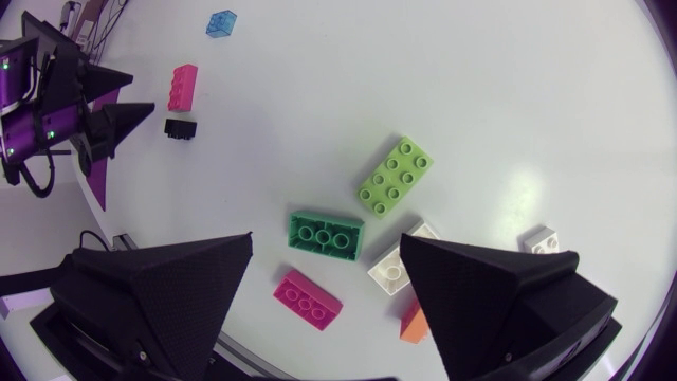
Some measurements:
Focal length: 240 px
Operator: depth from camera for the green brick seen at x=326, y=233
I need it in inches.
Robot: 8.2 in
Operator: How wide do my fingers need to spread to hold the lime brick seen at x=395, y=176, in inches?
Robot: 1.2 in
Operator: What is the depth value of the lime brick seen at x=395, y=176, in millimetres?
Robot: 181 mm
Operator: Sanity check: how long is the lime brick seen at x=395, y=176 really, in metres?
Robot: 0.061 m
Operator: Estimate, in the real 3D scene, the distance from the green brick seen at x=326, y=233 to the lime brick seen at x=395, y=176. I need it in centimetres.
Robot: 7.8 cm
